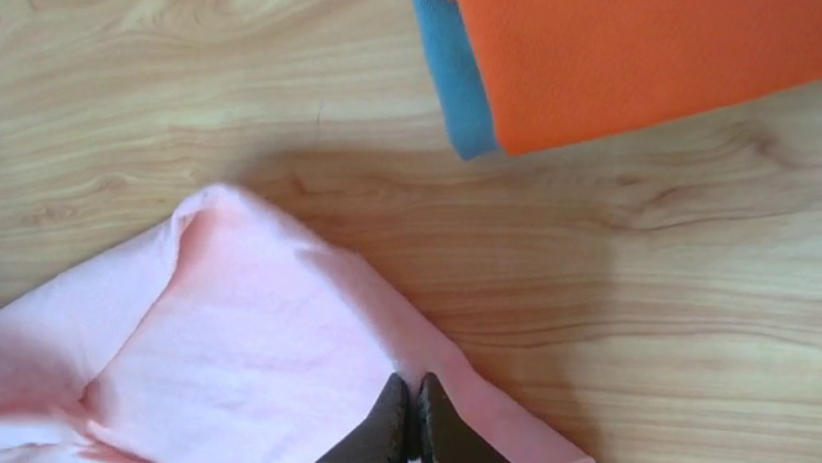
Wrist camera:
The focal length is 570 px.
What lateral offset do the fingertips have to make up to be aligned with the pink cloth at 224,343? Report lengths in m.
0.101 m left
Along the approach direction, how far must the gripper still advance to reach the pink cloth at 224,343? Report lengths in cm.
9.7 cm
